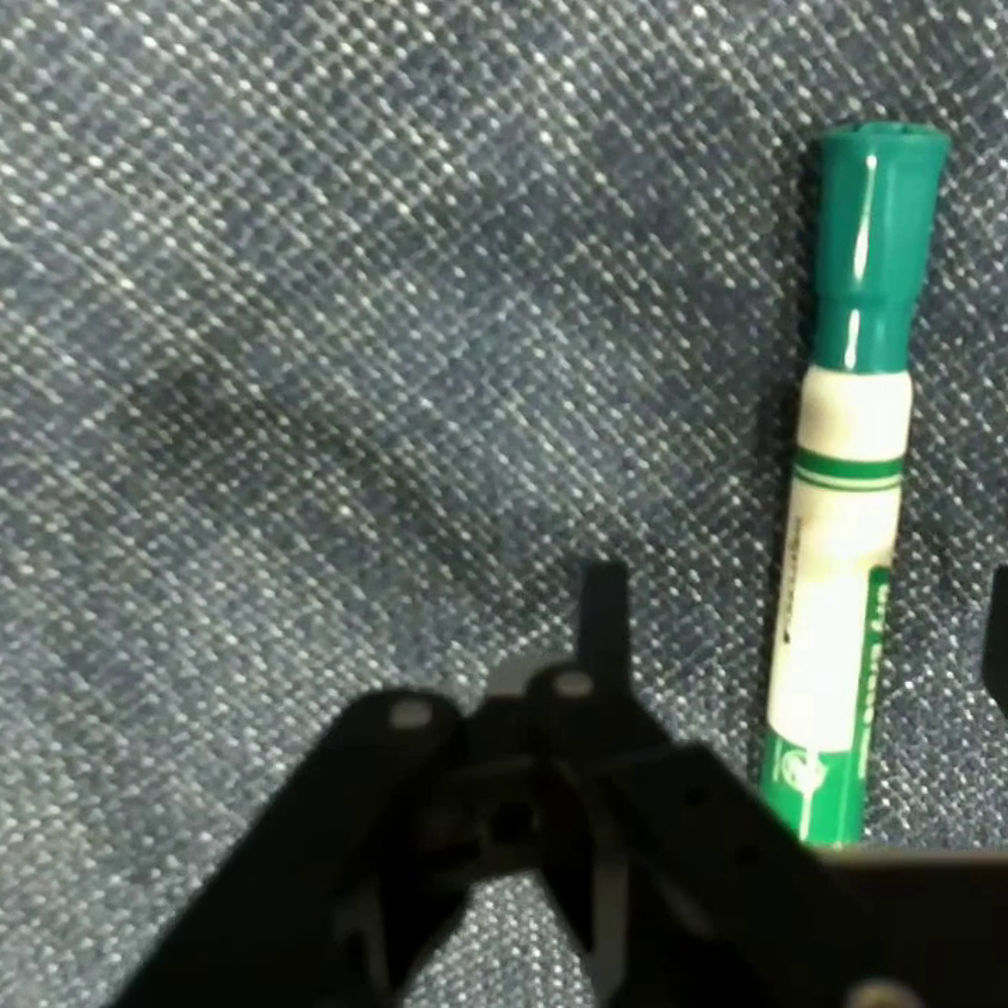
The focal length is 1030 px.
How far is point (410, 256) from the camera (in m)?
0.149
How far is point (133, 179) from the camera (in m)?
0.144
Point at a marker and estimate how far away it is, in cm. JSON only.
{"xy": [882, 156], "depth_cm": 13.6}
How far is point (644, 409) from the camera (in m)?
0.158
